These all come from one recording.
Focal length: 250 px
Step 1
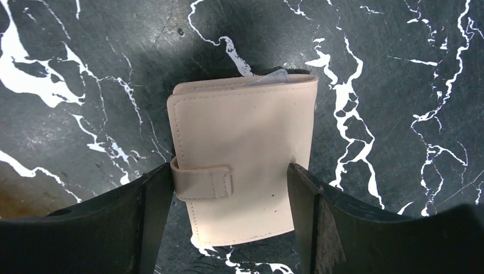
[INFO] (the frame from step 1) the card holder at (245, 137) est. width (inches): 3.1
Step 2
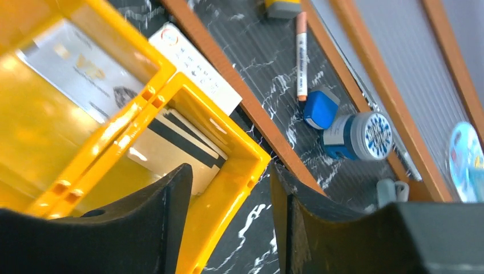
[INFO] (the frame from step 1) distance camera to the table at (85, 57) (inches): 4.8
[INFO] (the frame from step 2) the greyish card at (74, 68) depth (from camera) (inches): 9.1
